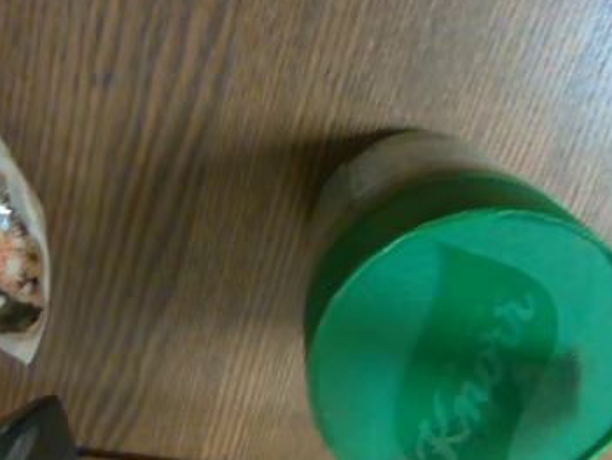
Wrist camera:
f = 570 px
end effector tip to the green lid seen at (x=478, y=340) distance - 2.6 centimeters.
